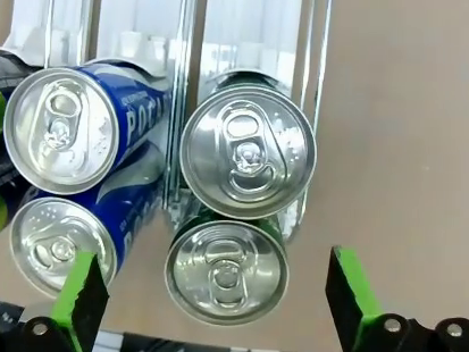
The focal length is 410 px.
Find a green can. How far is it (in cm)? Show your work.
Position in the image: (226, 266)
Endpoints: (166, 258), (287, 278)
Apparent span = √((287 − 166)² + (278 − 258)²) = 123 px
Actual span ≈ 5.0 cm
Depth = focal length × actual span / apparent span = 410 × 5.0 / 123 = 16.7 cm
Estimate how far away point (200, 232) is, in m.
0.160
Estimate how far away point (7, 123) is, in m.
0.155
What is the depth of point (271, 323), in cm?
32.6
